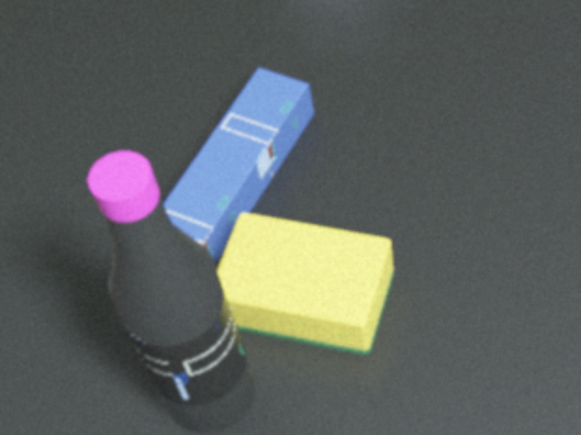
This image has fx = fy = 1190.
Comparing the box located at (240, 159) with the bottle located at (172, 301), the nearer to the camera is the bottle.
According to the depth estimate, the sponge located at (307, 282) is 30.4 inches from the camera.
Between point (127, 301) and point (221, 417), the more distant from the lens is point (221, 417).
